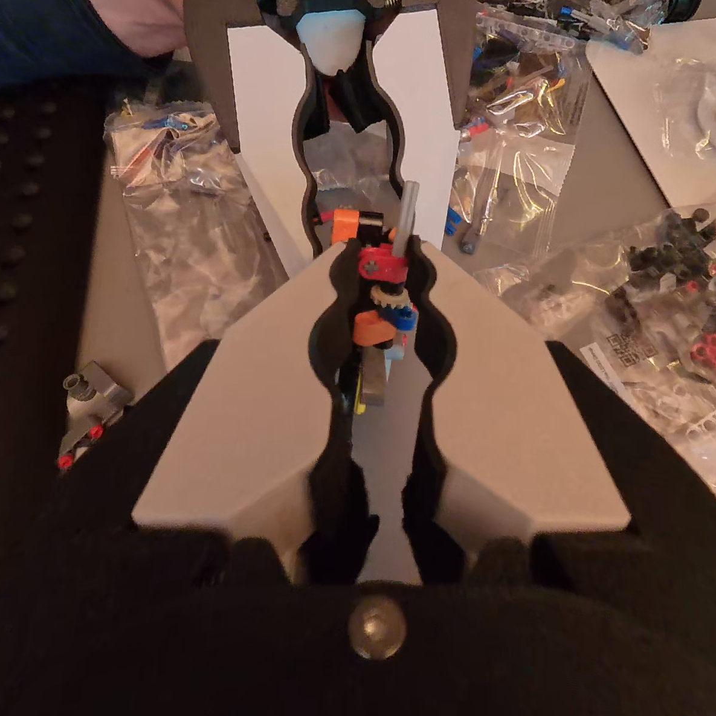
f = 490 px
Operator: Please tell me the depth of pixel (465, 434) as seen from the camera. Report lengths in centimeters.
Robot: Approximately 7.6 centimeters
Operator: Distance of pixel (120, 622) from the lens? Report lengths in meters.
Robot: Approximately 0.059 meters
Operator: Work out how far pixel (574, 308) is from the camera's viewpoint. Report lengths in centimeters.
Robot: Approximately 23.6 centimeters
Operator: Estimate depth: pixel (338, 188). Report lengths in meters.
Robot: Approximately 0.274 meters
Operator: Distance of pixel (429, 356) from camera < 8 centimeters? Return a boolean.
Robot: False
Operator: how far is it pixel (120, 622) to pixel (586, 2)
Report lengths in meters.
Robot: Approximately 0.424 meters
